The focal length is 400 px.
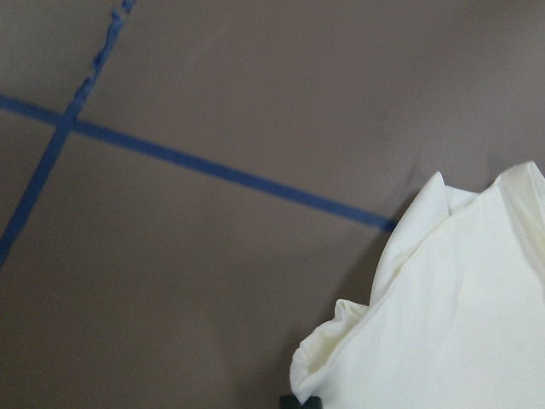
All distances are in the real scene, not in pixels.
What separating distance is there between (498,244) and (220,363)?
0.21m

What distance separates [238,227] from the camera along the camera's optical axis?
0.916 feet

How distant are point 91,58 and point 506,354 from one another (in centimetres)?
37.9

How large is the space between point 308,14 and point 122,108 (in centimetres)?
19.0

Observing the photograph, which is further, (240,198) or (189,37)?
(189,37)

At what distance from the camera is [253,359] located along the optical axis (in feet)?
0.81

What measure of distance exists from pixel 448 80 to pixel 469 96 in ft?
0.08

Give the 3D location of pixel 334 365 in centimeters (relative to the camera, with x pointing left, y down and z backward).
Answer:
(-3.3, 8.5, -21.1)

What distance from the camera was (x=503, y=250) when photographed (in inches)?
11.32

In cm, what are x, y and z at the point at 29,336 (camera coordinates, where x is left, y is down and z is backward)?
(14.7, 7.8, -23.7)

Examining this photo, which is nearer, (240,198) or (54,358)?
(54,358)

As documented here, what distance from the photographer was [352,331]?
222mm

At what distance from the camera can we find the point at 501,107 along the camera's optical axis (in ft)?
1.18

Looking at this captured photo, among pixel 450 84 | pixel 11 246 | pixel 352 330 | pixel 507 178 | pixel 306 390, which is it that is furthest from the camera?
pixel 450 84

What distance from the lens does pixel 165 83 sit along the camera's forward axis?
0.32 meters

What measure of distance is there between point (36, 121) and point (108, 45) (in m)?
0.09

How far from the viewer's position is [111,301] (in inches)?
9.85

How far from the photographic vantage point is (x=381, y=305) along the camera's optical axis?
24.2 centimetres

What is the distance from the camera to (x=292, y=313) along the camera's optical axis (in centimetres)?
26.2

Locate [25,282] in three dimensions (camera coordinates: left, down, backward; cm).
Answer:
(15.5, 4.7, -24.8)

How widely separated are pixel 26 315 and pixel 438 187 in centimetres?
28.5

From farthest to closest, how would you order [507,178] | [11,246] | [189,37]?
[189,37] → [507,178] → [11,246]

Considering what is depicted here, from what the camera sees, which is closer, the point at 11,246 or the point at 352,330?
the point at 352,330
